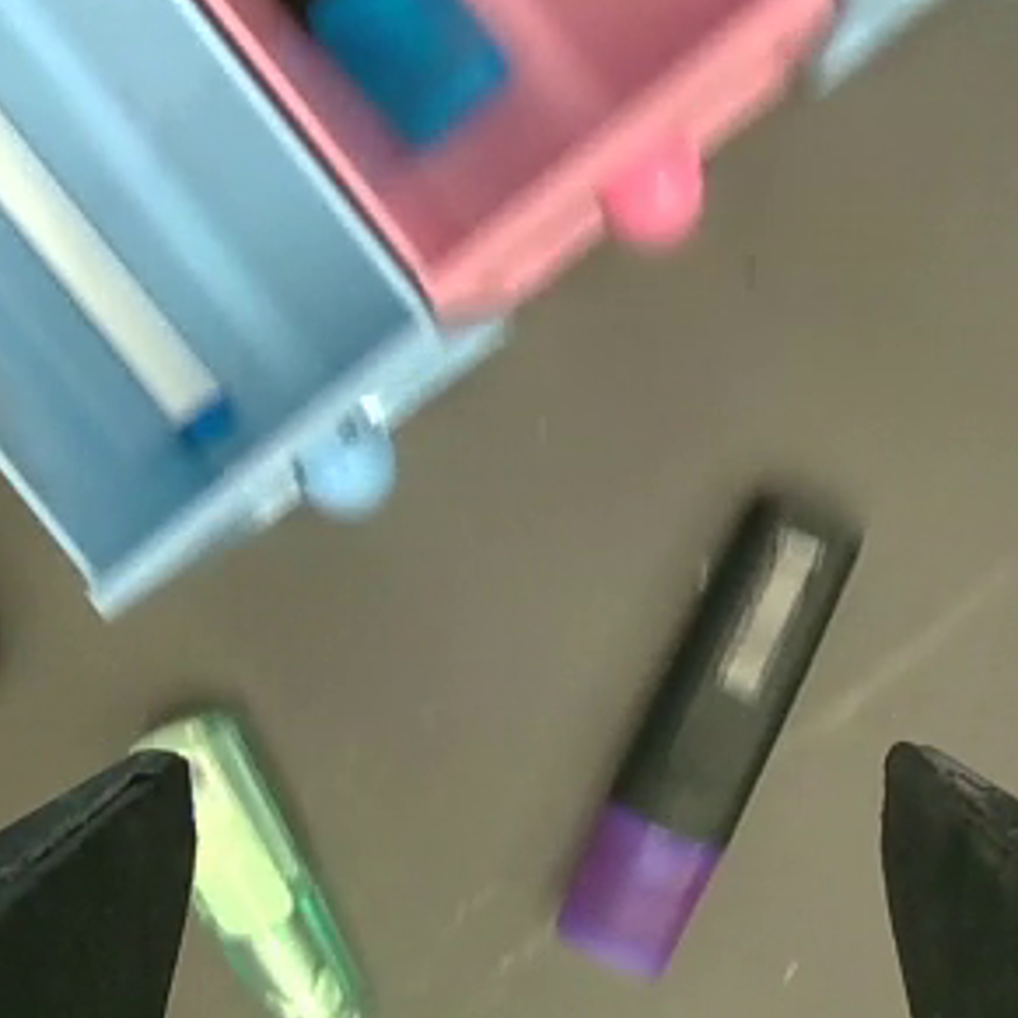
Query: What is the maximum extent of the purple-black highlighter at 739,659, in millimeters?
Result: 105 mm.
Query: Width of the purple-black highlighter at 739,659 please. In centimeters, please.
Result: 2.7 cm.
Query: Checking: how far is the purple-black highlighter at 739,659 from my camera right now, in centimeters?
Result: 28.2 cm.
